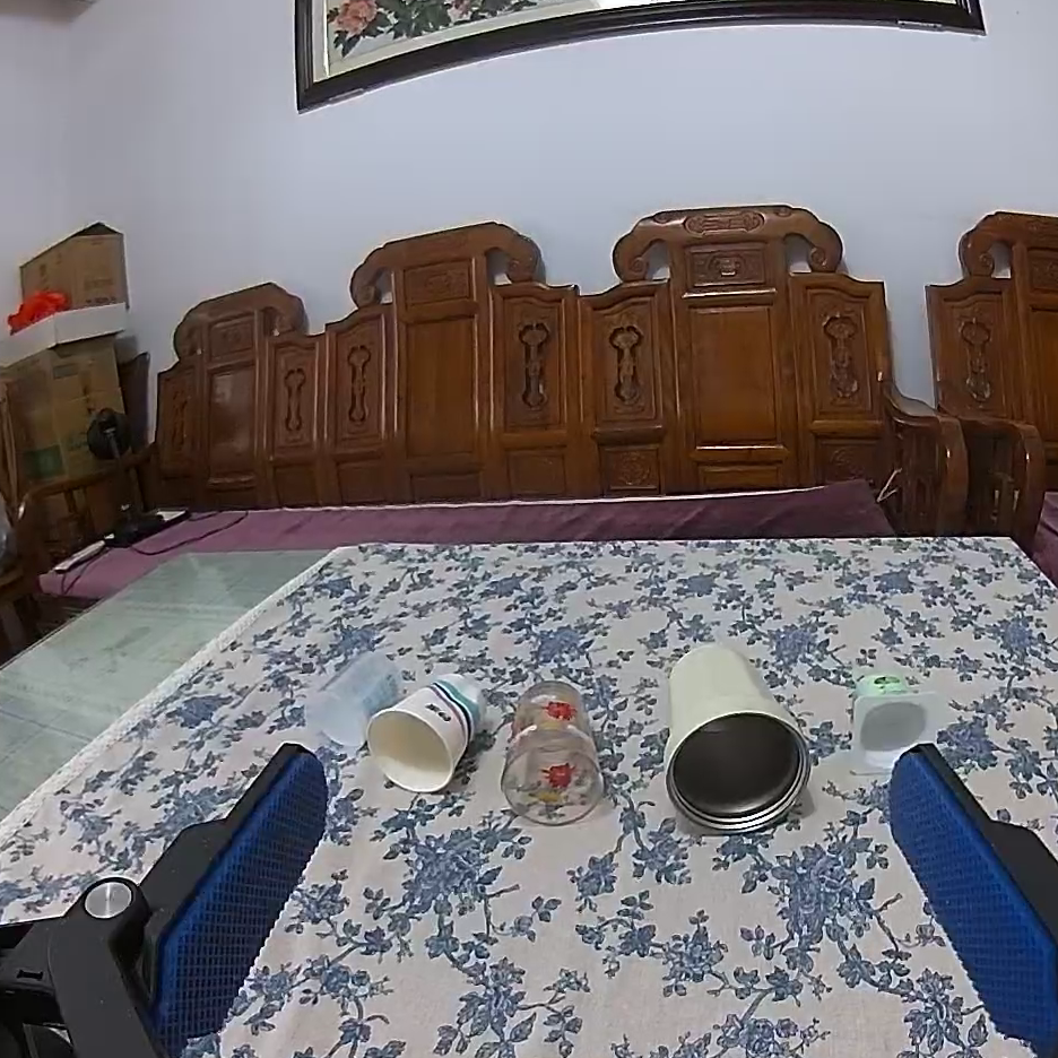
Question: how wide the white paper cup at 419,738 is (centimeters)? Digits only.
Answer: 6.2

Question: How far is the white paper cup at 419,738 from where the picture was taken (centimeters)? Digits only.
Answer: 47.5

